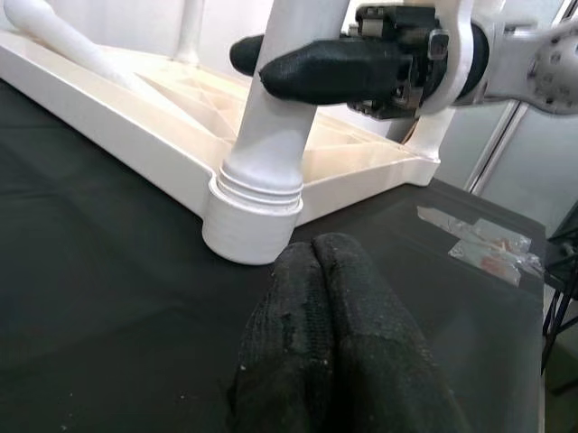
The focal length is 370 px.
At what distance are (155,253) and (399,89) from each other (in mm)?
147

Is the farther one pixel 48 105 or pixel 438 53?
pixel 48 105

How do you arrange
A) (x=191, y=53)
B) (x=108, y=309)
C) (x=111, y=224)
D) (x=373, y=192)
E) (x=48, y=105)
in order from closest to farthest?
(x=108, y=309) → (x=111, y=224) → (x=48, y=105) → (x=373, y=192) → (x=191, y=53)

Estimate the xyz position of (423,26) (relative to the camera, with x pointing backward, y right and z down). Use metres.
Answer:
(-0.176, 0.063, -0.092)

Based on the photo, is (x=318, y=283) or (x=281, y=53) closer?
(x=318, y=283)

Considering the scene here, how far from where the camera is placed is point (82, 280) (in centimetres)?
16.1

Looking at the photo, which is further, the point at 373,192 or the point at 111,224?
the point at 373,192

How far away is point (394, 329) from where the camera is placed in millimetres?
61

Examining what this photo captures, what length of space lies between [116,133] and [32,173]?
5.6 cm

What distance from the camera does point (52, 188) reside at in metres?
0.21

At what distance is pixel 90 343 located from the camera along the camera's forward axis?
0.443ft

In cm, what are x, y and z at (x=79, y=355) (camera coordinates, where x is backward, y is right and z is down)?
(-13.0, -7.5, 4.9)

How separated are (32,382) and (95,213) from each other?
0.11 metres

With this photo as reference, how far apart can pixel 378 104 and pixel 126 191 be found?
161 millimetres

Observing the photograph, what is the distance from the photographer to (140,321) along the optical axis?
15.0cm

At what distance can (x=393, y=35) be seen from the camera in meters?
0.18

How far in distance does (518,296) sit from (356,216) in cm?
13.6

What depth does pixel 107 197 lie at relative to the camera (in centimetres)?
22.2

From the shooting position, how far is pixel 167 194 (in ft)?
0.79

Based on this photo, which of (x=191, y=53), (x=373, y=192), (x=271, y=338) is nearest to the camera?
(x=271, y=338)

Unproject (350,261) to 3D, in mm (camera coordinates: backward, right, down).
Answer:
(-77, 12, 9)

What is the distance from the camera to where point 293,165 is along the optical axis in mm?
182

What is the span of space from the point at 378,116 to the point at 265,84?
7.7 centimetres
